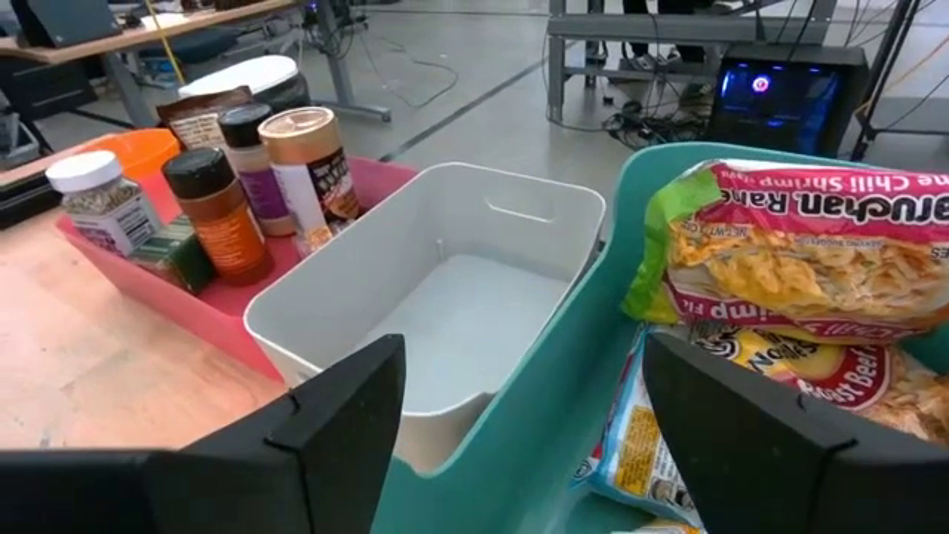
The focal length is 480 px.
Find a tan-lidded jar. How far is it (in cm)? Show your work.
Pixel: (298, 132)
Endpoints: (282, 188), (348, 165)
Size in the image = sqrt((348 - 282)**2 + (188 - 165)**2) = 70 px
Real size ~ 5.5 cm
Distance from the camera = focal length * real size / size in the image = 480 * 5.5 / 70 = 37.7 cm
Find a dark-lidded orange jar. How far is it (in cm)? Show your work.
Pixel: (199, 175)
Endpoints: (187, 152), (256, 282)
Size in the image = sqrt((256 - 187)**2 + (282 - 152)**2) = 147 px
Real size ~ 11.2 cm
Distance from the camera = focal length * real size / size in the image = 480 * 11.2 / 147 = 36.6 cm
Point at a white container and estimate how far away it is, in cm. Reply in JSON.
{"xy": [452, 269], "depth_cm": 38.5}
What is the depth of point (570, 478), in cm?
24.1
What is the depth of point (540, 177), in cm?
225.2
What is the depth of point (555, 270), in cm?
35.1
